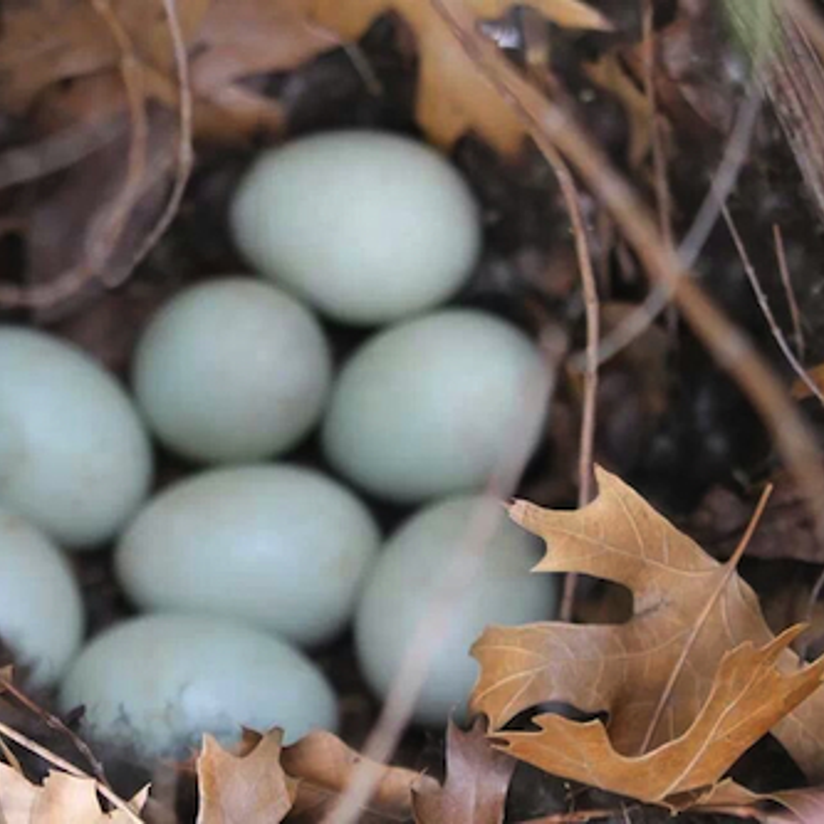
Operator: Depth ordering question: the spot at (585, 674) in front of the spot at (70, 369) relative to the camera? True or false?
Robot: True.
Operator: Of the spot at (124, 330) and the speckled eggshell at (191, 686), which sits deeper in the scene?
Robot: The spot at (124, 330).
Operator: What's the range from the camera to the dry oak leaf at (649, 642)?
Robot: 41.7 cm.
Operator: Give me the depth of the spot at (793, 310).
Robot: 45.5 cm.
